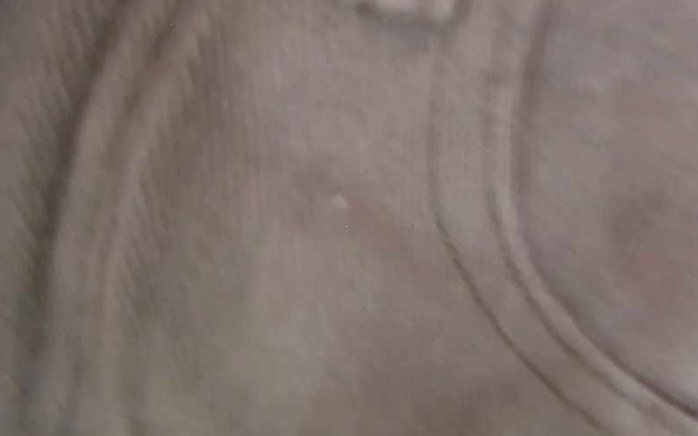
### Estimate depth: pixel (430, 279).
I'd say 9.0 cm.

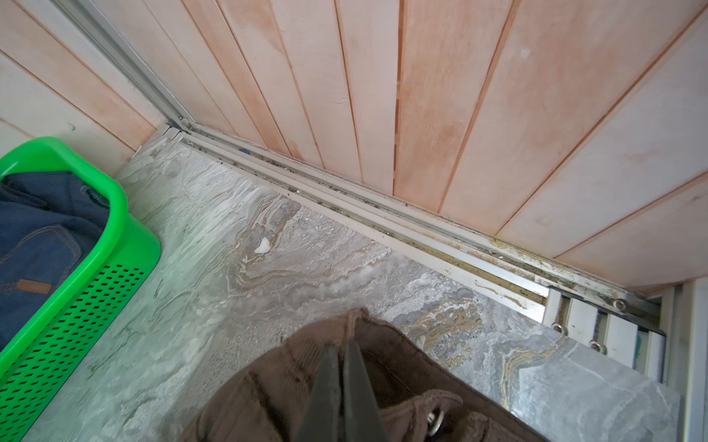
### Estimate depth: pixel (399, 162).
I'd say 29.6 cm.

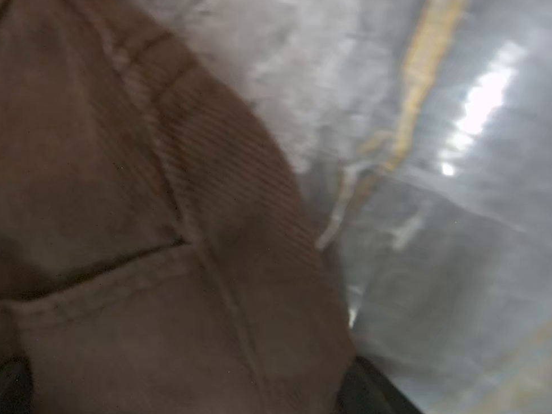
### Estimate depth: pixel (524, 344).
I'd say 9.8 cm.

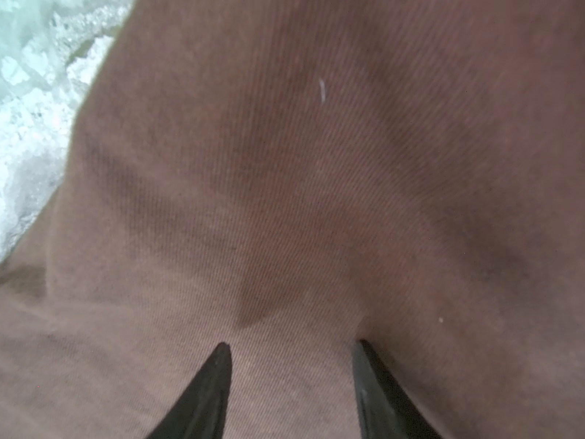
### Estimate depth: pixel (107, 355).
I'd say 12.8 cm.

